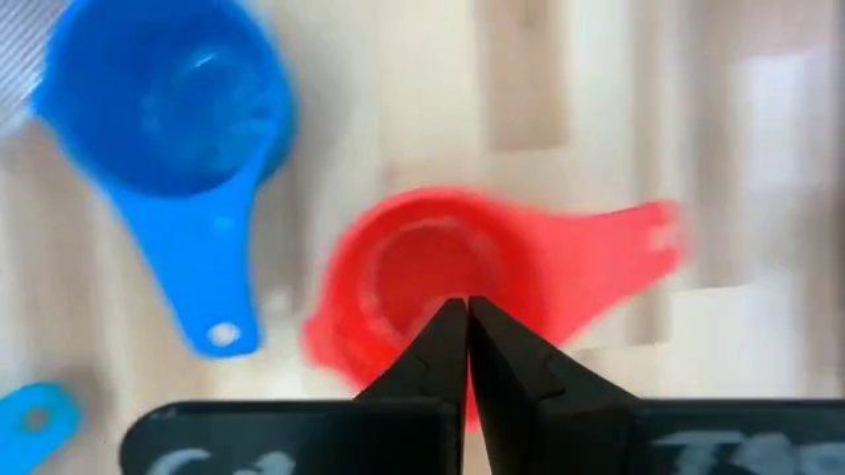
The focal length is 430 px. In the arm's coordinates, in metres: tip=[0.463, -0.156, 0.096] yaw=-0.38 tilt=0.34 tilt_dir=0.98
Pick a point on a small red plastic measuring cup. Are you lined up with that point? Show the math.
Small red plastic measuring cup: pixel (446, 243)
Spot straight below the gripper: (437, 284)
Gap right in the image ≈ 0.004 m
Gap up in the image ≈ 0.018 m
Image right, in the arm's axes = (cos(yaw), sin(yaw)) = (cos(-0.38), sin(-0.38)) = (0.929, -0.371)
Image up, in the arm's axes = (-sin(yaw), cos(yaw)) = (0.371, 0.929)
Move = gap right × image right + gap up × image up = 0.004 × (0.929, -0.371) + 0.018 × (0.371, 0.929) = (0.010, 0.015) m
Goal = tip + move = (0.463, -0.156) + (0.010, 0.015) = (0.473, -0.141) m
Length of the move = √(0.010² + 0.015²) = 0.018 m
Lined up (within 0.02 m)? 0.018 < 0.02, so yes
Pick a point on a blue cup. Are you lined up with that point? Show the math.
Blue cup: pixel (163, 98)
Spot straight below the gripper: (437, 284)
Gap right in the image ≈ -0.118 m
Gap up in the image ≈ 0.081 m
Image right, in the arm's axes = (cos(yaw), sin(yaw)) = (cos(-0.38), sin(-0.38)) = (0.929, -0.371)
Image up, in the arm's axes = (-sin(yaw), cos(yaw)) = (0.371, 0.929)
Move = gap right × image right + gap up × image up = -0.118 × (0.929, -0.371) + 0.081 × (0.371, 0.929) = (-0.080, 0.119) m
Goal = tip + move = (0.463, -0.156) + (-0.080, 0.119) = (0.383, -0.037) m
Length of the move = √((-0.080)² + 0.119²) = 0.143 m
Lined up (within 0.02 m)? 0.143 ≥ 0.02, so no
